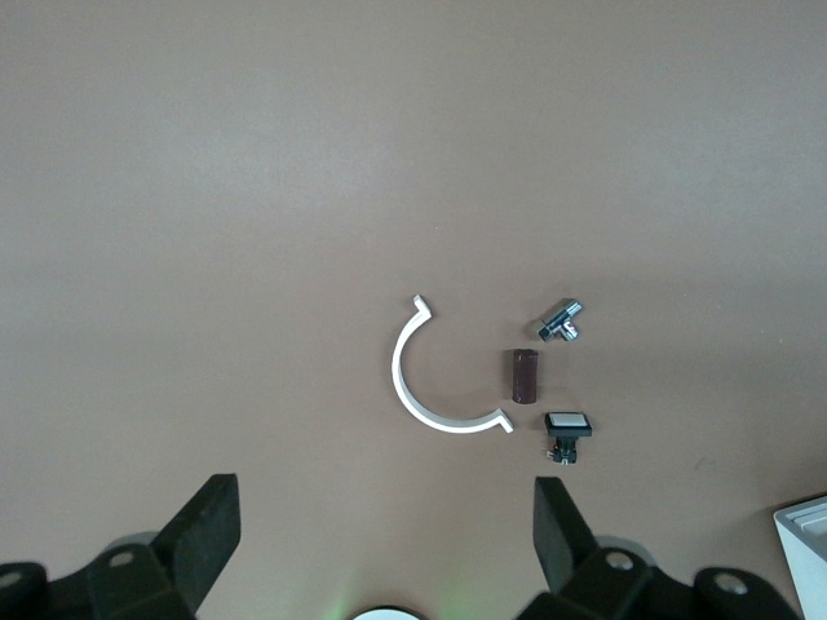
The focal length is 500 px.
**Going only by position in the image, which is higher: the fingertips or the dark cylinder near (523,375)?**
the dark cylinder near (523,375)

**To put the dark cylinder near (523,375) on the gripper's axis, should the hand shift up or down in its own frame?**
down

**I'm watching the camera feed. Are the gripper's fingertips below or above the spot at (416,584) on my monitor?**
above

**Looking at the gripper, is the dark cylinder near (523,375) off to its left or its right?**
right

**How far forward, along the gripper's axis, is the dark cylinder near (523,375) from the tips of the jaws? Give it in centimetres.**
42.3

